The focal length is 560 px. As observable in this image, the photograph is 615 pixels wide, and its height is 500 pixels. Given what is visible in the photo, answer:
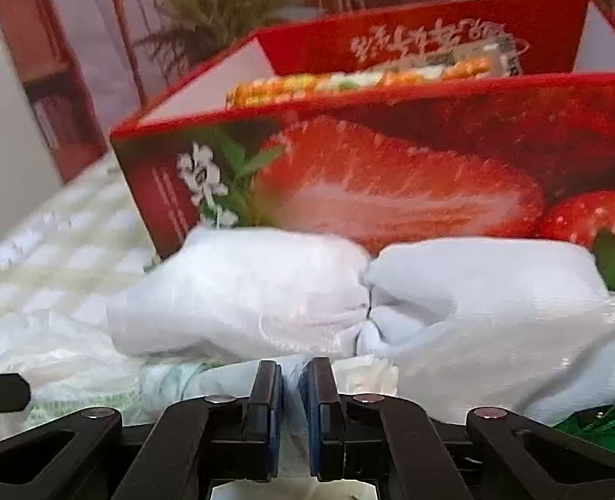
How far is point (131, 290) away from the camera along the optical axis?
0.268 metres

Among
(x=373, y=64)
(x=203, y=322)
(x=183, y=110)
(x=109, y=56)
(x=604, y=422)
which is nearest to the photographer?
(x=604, y=422)

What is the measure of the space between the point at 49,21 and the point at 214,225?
784 millimetres

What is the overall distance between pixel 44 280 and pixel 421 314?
35.6 cm

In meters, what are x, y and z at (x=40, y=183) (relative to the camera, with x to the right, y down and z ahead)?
(-0.619, -0.153, 1.188)

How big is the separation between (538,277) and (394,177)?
0.302 feet

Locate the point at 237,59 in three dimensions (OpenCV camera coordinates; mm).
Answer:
(-60, -166, 465)

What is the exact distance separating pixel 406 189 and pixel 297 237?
0.202ft

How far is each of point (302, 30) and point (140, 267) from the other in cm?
25.2

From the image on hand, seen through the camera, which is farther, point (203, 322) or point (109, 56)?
point (109, 56)

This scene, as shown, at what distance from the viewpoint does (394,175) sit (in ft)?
0.915

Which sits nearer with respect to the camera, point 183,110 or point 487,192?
point 487,192

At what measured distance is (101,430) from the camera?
0.258ft

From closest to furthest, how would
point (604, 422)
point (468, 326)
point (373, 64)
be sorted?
point (604, 422) < point (468, 326) < point (373, 64)

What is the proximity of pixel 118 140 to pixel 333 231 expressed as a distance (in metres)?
0.144

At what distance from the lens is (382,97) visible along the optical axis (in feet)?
0.844

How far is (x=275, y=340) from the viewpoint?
0.805 ft

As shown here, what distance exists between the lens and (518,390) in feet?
0.689

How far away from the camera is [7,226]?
3.835 feet

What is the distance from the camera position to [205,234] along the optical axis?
29.1cm

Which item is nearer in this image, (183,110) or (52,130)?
(183,110)

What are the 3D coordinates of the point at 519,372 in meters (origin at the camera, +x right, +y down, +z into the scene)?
(0.085, 0.049, 0.211)

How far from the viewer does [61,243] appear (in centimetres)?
51.3
